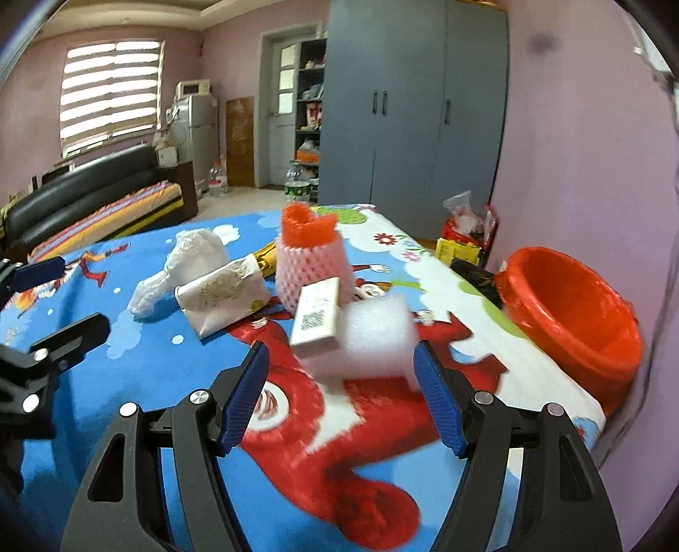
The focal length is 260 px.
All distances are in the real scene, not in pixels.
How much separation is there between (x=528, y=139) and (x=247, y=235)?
1177mm

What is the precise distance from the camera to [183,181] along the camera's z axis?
187.5 centimetres

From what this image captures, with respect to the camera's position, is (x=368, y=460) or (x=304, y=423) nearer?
(x=368, y=460)

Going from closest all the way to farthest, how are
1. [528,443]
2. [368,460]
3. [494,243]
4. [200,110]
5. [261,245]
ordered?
1. [528,443]
2. [368,460]
3. [261,245]
4. [494,243]
5. [200,110]

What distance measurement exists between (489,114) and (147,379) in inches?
72.48

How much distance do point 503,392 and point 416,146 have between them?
1627 millimetres

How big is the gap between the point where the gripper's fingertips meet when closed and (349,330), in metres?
0.040

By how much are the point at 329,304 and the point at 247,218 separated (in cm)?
35.6

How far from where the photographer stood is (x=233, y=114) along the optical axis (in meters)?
2.637

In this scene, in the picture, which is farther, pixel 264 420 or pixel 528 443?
pixel 264 420

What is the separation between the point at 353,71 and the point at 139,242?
5.427 ft

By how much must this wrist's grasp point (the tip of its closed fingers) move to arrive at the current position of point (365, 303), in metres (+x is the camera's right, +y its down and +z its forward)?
(0.017, -0.020, 0.058)

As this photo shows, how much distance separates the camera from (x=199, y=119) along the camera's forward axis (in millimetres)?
2419

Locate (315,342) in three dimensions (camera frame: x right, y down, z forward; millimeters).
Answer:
(-16, 39, 160)

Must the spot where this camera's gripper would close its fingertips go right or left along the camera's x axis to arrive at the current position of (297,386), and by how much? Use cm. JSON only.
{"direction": "left", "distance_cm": 3.3}

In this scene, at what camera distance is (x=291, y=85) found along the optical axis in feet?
8.092

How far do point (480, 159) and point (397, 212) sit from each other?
68.8cm

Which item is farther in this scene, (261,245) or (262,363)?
(261,245)

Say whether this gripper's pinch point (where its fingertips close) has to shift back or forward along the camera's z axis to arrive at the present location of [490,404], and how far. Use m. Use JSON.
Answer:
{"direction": "back", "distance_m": 0.064}

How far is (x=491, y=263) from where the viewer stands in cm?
124.0

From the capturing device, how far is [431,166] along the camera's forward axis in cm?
148.7

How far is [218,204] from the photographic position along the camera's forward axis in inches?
99.03

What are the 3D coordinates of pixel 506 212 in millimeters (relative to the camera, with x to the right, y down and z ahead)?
(837, -344, 1096)

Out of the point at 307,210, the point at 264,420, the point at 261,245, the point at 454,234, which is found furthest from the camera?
the point at 454,234

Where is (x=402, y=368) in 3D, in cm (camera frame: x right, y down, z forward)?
(4.1, 5.8, 16.3)

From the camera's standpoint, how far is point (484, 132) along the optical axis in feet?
4.086

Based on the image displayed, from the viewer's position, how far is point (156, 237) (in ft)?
1.287
